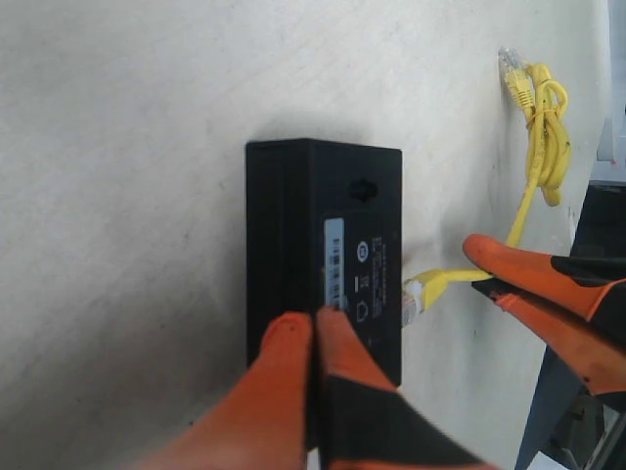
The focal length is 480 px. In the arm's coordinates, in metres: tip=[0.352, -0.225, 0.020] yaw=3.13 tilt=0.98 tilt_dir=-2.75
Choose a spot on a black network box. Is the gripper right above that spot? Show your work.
Black network box: pixel (323, 236)
Going straight down, the gripper lands at: (238, 325)
Gap right in the picture ~ 0.005 m
Gap up in the picture ~ 0.025 m
Picture right, in the arm's axes = (cos(yaw), sin(yaw)) = (cos(3.13), sin(3.13)) = (-1.000, 0.012)
Picture up, in the arm's axes = (-sin(yaw), cos(yaw)) = (-0.012, -1.000)
Move = gap right * picture right + gap up * picture up = 0.005 * (-1.000, 0.012) + 0.025 * (-0.012, -1.000) = (-0.005, -0.025) m
Goal = tip + move = (0.352, -0.225) + (-0.005, -0.025) = (0.347, -0.250) m
Distance to move = sqrt((-0.005)**2 + (-0.025)**2) = 0.025 m
Lined up (within 0.02 m)? 0.025 >= 0.02, so no
